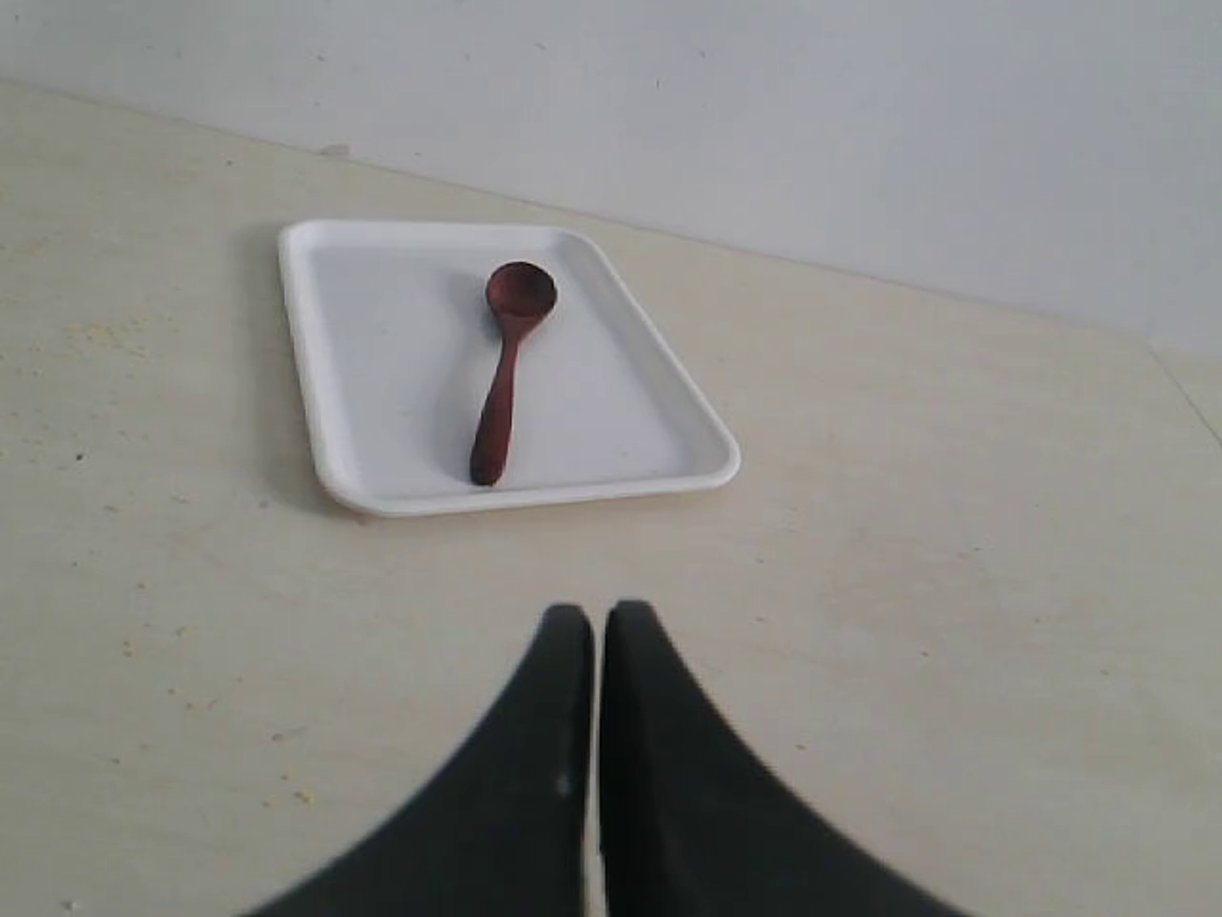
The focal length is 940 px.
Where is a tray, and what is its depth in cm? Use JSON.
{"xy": [396, 342], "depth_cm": 48.7}
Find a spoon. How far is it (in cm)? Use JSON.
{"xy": [520, 291], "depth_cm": 51.9}
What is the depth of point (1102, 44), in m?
0.561
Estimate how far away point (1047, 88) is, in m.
0.580
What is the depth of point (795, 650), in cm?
36.9
